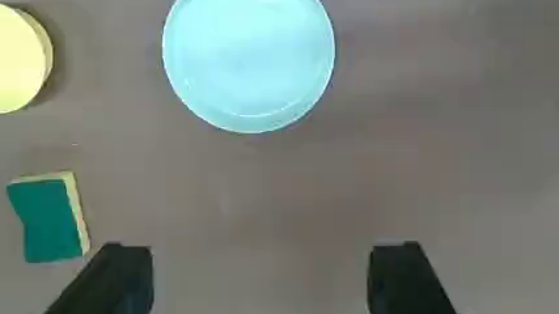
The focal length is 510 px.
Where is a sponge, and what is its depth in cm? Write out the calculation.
Pixel: (46, 199)
Endpoints: (23, 223), (80, 209)
Apparent size = √((80 − 23)² + (223 − 209)²) = 59 px
Physical size ≈ 6.8 cm
Depth = focal length × physical size ÷ apparent size = 510 × 6.8 ÷ 59 = 58.8 cm
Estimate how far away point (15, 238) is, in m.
0.621
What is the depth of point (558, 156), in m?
0.589
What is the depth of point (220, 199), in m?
0.606
